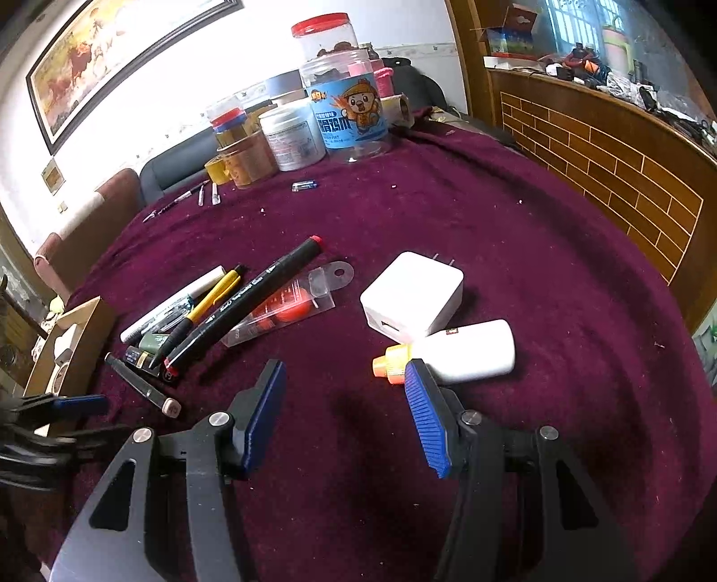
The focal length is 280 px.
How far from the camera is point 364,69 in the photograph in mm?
268

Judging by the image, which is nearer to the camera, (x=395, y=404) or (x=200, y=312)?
(x=395, y=404)

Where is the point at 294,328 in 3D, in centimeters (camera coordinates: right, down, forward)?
(-3.3, 2.3, 18.1)

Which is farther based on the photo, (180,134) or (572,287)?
(180,134)

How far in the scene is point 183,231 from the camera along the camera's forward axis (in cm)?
37.1

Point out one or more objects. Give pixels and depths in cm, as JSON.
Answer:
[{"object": "white charger", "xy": [412, 293], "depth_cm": 14.6}, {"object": "white bottle", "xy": [471, 352], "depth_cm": 10.9}]

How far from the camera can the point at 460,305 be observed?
0.16 metres

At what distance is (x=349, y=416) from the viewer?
132 millimetres

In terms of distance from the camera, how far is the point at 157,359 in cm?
17.0

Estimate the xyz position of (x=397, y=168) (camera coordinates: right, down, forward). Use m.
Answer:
(0.064, -0.152, 0.306)

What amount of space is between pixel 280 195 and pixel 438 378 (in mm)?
310

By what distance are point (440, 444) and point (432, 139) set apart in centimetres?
34.7

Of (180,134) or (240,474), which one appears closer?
(240,474)

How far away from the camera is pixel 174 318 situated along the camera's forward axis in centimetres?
22.1

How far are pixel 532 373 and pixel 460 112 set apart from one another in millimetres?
1410

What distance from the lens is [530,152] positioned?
766mm

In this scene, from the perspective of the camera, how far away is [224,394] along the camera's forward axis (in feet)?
0.52

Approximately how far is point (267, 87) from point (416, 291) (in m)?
0.49
